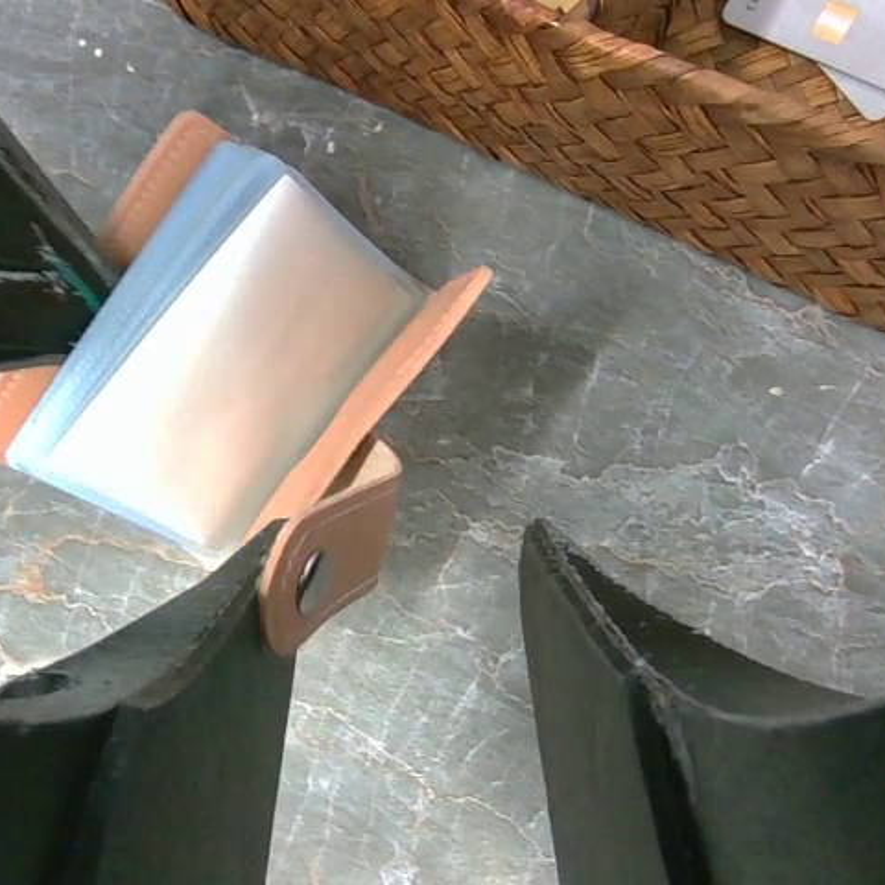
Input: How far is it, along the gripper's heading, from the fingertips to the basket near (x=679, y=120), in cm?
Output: 7.0
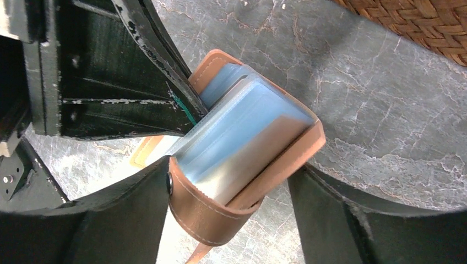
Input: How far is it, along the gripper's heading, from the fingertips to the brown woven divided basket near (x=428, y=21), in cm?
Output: 3.2
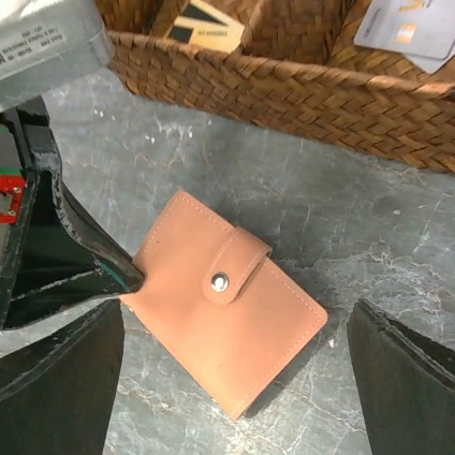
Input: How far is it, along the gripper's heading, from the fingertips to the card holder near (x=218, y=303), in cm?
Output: 5.2
